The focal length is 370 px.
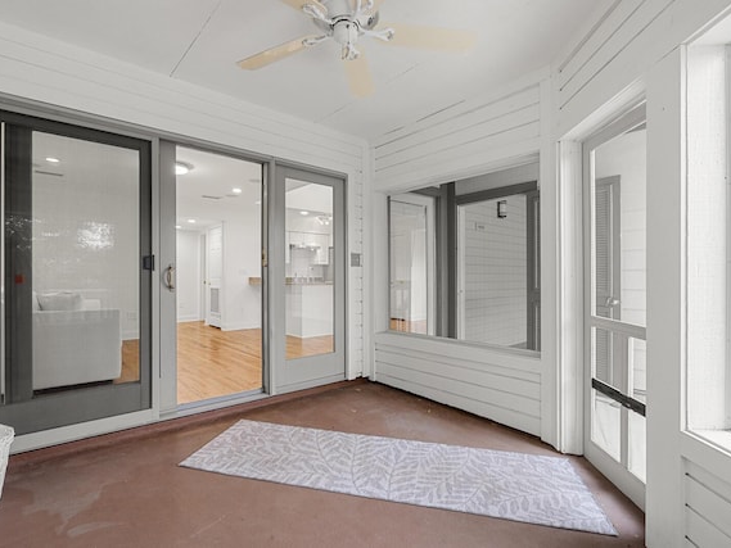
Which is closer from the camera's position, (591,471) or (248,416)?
(591,471)

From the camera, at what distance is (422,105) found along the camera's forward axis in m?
3.33

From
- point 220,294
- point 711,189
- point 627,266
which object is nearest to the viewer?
point 711,189

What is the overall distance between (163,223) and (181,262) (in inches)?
267

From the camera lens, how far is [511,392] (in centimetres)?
285

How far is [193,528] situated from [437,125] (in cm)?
338

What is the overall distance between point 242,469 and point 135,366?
1.23 m

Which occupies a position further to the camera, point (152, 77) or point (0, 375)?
point (152, 77)

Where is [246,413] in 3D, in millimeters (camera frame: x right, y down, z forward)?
(-1010, 1183, 3137)

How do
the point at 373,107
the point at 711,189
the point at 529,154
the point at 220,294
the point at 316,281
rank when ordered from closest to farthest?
the point at 711,189 → the point at 529,154 → the point at 373,107 → the point at 316,281 → the point at 220,294

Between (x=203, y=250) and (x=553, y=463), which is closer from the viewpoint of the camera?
(x=553, y=463)

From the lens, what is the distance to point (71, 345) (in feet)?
8.42

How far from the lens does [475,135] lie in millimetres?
3086

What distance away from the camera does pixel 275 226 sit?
3522mm

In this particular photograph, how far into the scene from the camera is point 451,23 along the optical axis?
87.9 inches

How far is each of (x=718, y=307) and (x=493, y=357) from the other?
1697mm

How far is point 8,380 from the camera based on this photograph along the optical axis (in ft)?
7.59

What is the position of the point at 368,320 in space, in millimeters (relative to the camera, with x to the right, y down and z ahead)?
(28, 516, 4149)

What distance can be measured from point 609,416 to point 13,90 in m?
4.08

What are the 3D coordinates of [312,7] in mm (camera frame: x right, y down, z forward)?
(-250, -1267, 1760)

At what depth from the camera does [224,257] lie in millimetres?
7635

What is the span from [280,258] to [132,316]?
1.30 metres

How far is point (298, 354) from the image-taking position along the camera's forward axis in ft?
12.2
